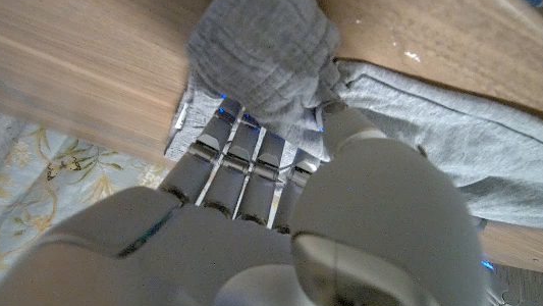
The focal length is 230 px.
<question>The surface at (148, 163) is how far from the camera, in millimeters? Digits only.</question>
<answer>355</answer>
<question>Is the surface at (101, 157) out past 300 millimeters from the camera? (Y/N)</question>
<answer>Y</answer>
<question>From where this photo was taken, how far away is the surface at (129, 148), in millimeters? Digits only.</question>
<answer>310</answer>
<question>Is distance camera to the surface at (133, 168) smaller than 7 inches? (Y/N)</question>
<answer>N</answer>
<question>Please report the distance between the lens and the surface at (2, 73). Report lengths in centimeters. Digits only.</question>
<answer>20.4</answer>
